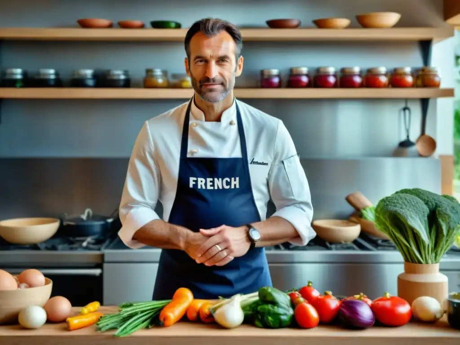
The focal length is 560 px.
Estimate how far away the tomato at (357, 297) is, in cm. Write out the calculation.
Edge pixels: (343, 298), (371, 305)
True span ≈ 8.1 cm
Apparent span = sqrt((371 - 343)^2 + (305 - 298)^2) = 29 px
Distance = focal length * true span / apparent span = 560 * 8.1 / 29 = 156.4 cm
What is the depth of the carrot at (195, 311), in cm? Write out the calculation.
Edge pixels: (201, 299), (190, 320)
True span ≈ 6.6 cm
Apparent span = sqrt((201 - 190)^2 + (320 - 299)^2) = 24 px
Distance = focal length * true span / apparent span = 560 * 6.6 / 24 = 154.0 cm
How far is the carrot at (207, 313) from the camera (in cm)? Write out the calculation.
Edge pixels: (207, 300), (207, 323)
True span ≈ 6.2 cm
Apparent span = 323 - 300 = 23 px
Distance = focal length * true span / apparent span = 560 * 6.2 / 23 = 151.0 cm
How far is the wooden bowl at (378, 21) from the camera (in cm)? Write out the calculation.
Edge pixels: (355, 17), (400, 17)
True span ≈ 26.7 cm
Apparent span = 400 - 355 = 45 px
Distance = focal length * true span / apparent span = 560 * 26.7 / 45 = 332.3 cm
